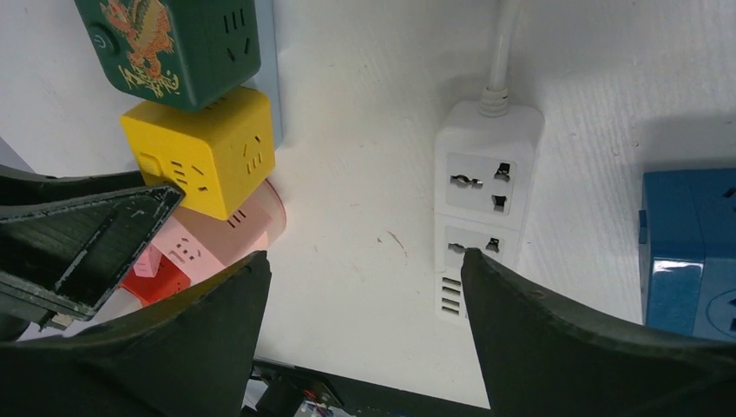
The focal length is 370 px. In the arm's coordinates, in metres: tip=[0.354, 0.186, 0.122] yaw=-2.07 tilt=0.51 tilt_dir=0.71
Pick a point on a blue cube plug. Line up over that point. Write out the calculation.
Blue cube plug: pixel (688, 200)
Spot straight below the gripper: (427, 164)
Error right in the picture ~ 0.113 m
Error up in the picture ~ 0.015 m, ignoring height (the point only appears below the landing spot because of the viewpoint)
Picture right, in the arm's axes = (cos(yaw), sin(yaw)) = (cos(-2.07), sin(-2.07)) = (-0.479, -0.878)
Picture up, in the arm's axes = (-sin(yaw), cos(yaw)) = (0.878, -0.479)
Move = error right * picture right + error up * picture up = 0.113 * (-0.479, -0.878) + 0.015 * (0.878, -0.479) = (-0.041, -0.106) m
New position = tip + move = (0.354, 0.186) + (-0.041, -0.106) = (0.313, 0.080) m
Length of the move = sqrt((-0.041)**2 + (-0.106)**2) = 0.114 m
Lined up to begin with (within 0.02 m)? 0.114 >= 0.02, so no
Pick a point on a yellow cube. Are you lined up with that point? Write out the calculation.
Yellow cube: pixel (203, 149)
Spot straight below the gripper: (427, 164)
Error right in the picture ~ -0.103 m
Error up in the picture ~ 0.010 m
Picture right, in the arm's axes = (cos(yaw), sin(yaw)) = (cos(-2.07), sin(-2.07)) = (-0.479, -0.878)
Picture up, in the arm's axes = (-sin(yaw), cos(yaw)) = (0.878, -0.479)
Move = error right * picture right + error up * picture up = -0.103 * (-0.479, -0.878) + 0.010 * (0.878, -0.479) = (0.058, 0.086) m
New position = tip + move = (0.354, 0.186) + (0.058, 0.086) = (0.412, 0.272) m
Length of the move = sqrt(0.058**2 + 0.086**2) = 0.104 m
Lined up (within 0.02 m)? 0.104 >= 0.02, so no
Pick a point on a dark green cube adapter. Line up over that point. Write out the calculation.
Dark green cube adapter: pixel (177, 49)
Spot straight below the gripper: (427, 164)
Error right in the picture ~ -0.102 m
Error up in the picture ~ 0.059 m
Picture right, in the arm's axes = (cos(yaw), sin(yaw)) = (cos(-2.07), sin(-2.07)) = (-0.479, -0.878)
Picture up, in the arm's axes = (-sin(yaw), cos(yaw)) = (0.878, -0.479)
Move = error right * picture right + error up * picture up = -0.102 * (-0.479, -0.878) + 0.059 * (0.878, -0.479) = (0.101, 0.061) m
New position = tip + move = (0.354, 0.186) + (0.101, 0.061) = (0.455, 0.247) m
Length of the move = sqrt(0.101**2 + 0.061**2) = 0.118 m
Lined up to begin with (within 0.02 m)? 0.118 >= 0.02, so no
